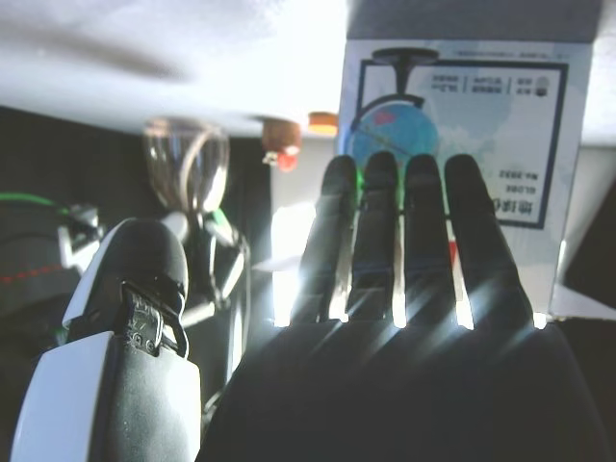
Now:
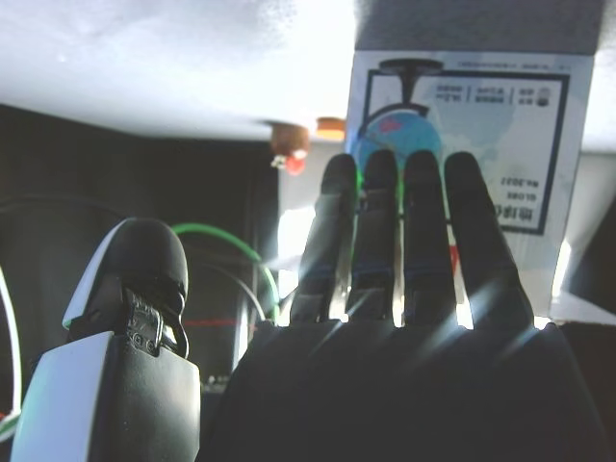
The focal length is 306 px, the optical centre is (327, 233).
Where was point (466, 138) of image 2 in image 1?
[463, 129]
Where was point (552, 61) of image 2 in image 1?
[551, 49]
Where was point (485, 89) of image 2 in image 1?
[482, 78]
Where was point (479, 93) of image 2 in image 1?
[476, 83]
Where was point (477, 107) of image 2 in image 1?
[474, 97]
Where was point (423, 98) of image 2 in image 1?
[418, 89]
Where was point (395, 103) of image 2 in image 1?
[389, 94]
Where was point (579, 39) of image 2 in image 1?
[578, 26]
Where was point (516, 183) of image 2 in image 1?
[515, 176]
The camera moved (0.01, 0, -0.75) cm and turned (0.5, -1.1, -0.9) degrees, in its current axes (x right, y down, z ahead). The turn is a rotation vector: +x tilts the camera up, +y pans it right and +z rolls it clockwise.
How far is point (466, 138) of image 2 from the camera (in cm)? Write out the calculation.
Match in image 1: (463, 129)
Lens distortion: small
Without the rotation = (463, 129) rotated by (-0.5, 1.1, 0.9) degrees = (471, 133)
Parallax in x = 471 - 466 = 5 px, too small to triangulate
Estimated depth ≈ 19.9 cm
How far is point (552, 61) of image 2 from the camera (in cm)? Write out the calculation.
Match in image 1: (551, 49)
Lens distortion: too large to triangulate
Estimated depth ≈ 18.2 cm
